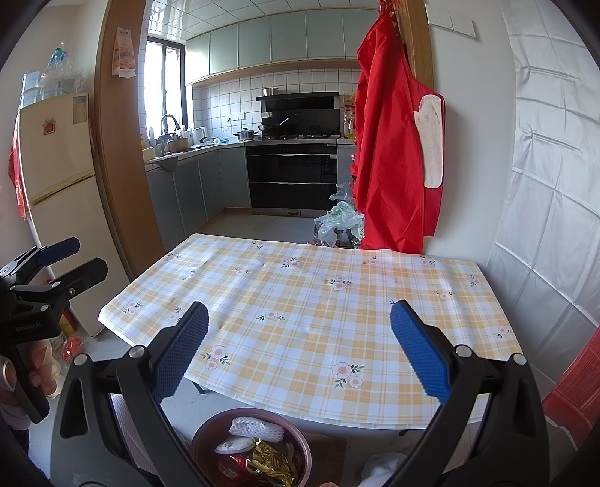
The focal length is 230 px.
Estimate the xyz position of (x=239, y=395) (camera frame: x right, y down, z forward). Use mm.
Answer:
(-116, 295, 353)

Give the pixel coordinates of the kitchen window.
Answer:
[164,82]

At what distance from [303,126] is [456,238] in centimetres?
210.4

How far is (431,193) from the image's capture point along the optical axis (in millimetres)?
606

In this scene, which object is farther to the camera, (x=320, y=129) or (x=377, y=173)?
(x=320, y=129)

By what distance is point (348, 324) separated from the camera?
51.1 centimetres

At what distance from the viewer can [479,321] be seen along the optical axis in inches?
17.65

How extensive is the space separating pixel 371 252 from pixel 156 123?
2.53m

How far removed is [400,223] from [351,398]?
553 millimetres

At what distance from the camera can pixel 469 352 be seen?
0.06m

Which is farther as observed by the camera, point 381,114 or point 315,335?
point 381,114

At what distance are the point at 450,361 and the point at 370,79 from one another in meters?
0.76

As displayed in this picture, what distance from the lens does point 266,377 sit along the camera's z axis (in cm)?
39.2

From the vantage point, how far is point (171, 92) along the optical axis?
204.3 cm

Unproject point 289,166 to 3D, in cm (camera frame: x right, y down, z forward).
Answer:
(-10.8, -69.8, 211.9)

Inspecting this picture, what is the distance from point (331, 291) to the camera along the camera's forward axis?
2.037 feet

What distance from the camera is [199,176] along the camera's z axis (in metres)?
1.93

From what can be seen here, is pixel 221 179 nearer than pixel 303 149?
No
